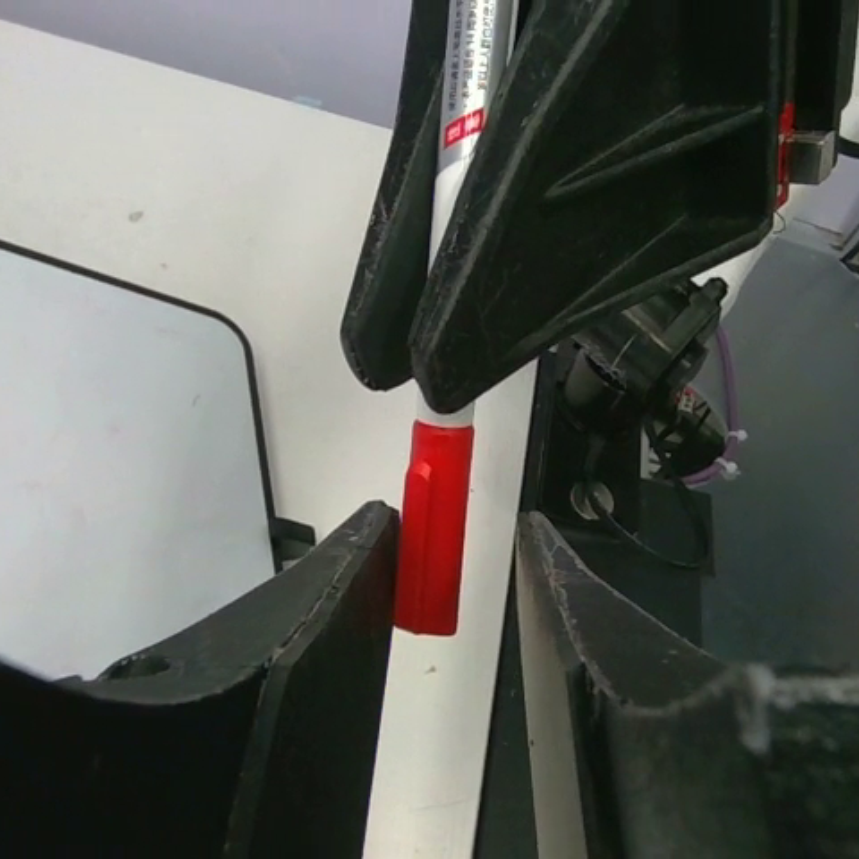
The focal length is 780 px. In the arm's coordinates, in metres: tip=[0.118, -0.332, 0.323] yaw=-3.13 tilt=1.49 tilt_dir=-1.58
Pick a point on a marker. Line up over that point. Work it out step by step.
Marker: pixel (425, 562)
Spot straight below the gripper: (454, 526)
Offset right in the image ≈ -0.006 m
Offset up in the image ≈ -0.013 m
Image right, in the arm's axes = (cos(yaw), sin(yaw)) = (cos(-3.13), sin(-3.13)) = (-1.000, -0.012)
Image up, in the arm's axes = (-sin(yaw), cos(yaw)) = (0.012, -1.000)
Move = offset right × image right + offset up × image up = -0.006 × (-1.000, -0.012) + (-0.013) × (0.012, -1.000) = (0.006, 0.013) m
New position = tip + move = (0.118, -0.332) + (0.006, 0.013) = (0.124, -0.319) m
Distance to move = √(0.006² + 0.013²) = 0.014 m
Lined up to begin with (within 0.02 m)? 0.014 < 0.02, so yes
